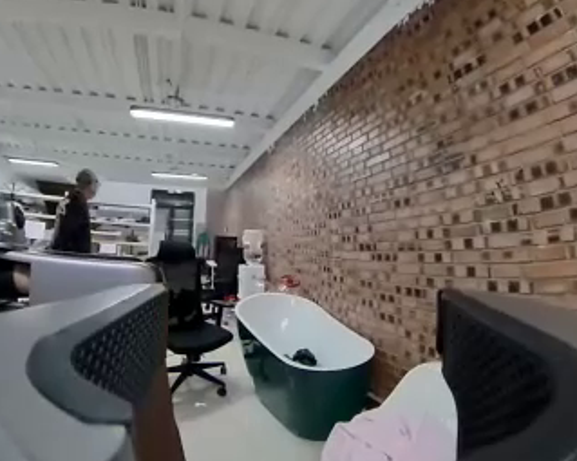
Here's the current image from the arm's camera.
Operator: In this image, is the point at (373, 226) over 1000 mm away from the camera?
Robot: Yes.
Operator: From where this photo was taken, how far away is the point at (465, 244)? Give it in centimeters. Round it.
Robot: ~111 cm.
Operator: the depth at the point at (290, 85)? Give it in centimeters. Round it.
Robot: ~286 cm.
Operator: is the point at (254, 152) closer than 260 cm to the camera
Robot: No.
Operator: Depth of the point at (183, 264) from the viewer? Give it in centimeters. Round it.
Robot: ~238 cm.
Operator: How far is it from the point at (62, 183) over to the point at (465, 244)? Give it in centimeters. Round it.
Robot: ~730 cm.
